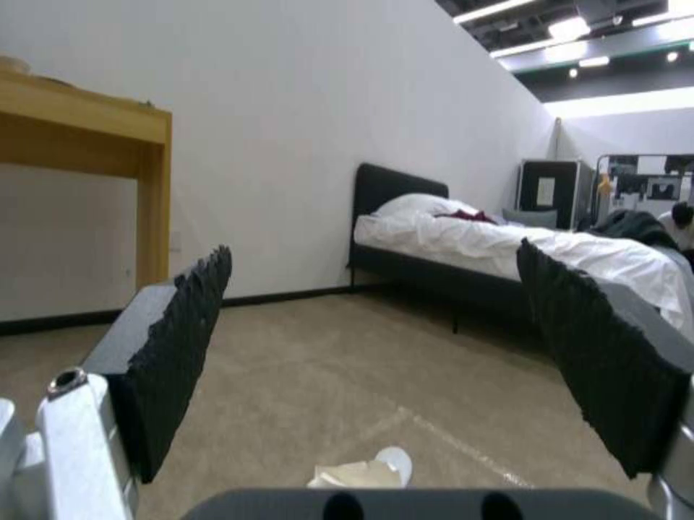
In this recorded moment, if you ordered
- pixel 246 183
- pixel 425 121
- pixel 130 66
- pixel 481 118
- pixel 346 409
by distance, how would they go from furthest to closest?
pixel 481 118 → pixel 425 121 → pixel 246 183 → pixel 130 66 → pixel 346 409

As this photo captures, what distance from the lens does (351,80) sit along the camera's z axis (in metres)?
2.667

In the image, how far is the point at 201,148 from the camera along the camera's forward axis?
6.427ft

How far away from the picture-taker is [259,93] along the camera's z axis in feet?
7.091

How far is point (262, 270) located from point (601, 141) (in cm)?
599.8

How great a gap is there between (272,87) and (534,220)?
3578 mm

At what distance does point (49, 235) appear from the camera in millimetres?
1576

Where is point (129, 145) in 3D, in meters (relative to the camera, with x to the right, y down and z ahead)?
(-1.028, -0.408, 1.644)

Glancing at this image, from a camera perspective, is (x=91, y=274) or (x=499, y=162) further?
(x=499, y=162)

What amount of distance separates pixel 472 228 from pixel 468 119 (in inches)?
82.31

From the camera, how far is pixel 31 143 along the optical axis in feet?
4.705

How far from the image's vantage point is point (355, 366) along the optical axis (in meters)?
1.621

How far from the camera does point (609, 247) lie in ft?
5.765

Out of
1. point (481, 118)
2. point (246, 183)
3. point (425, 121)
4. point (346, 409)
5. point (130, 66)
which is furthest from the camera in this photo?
point (481, 118)

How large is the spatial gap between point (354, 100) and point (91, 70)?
1683 millimetres

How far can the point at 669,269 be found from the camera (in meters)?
1.587

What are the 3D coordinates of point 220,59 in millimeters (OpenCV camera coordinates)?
(-718, -850, 1969)

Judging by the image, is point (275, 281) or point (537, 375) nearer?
point (537, 375)

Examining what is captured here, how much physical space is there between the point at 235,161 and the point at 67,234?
868mm

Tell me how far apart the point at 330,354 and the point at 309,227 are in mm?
1015

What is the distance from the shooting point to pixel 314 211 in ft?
8.425

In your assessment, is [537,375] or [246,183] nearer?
[537,375]

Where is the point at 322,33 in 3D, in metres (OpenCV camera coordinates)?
(-0.181, -1.181, 2.427)
